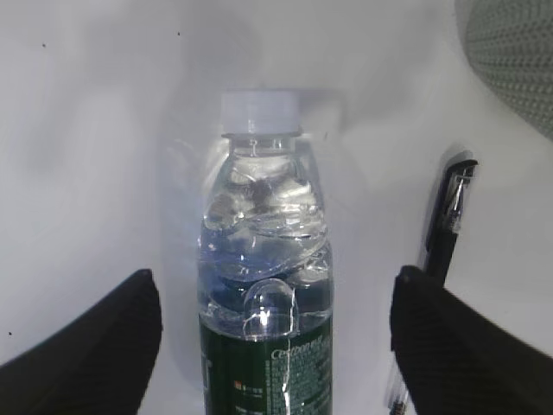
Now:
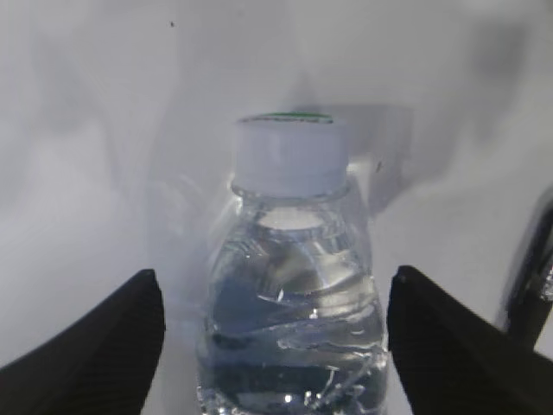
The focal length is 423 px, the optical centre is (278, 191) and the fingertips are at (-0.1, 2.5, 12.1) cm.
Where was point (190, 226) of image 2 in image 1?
[189, 181]
